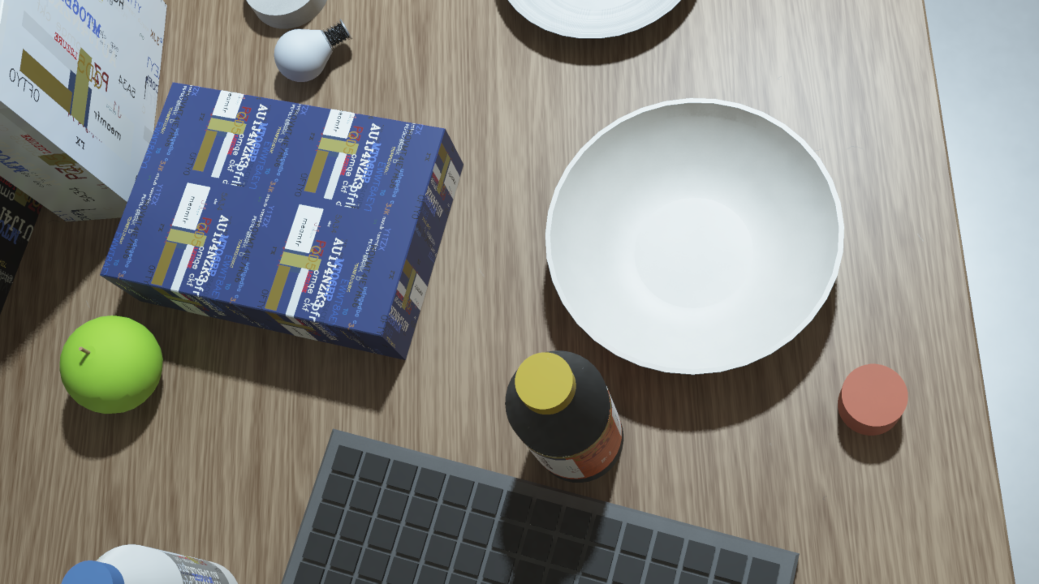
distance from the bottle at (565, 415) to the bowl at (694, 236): 20.3 cm
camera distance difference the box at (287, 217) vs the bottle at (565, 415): 14.4 cm
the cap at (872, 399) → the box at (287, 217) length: 38.2 cm
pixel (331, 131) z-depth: 77.1 cm
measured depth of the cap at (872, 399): 68.7 cm
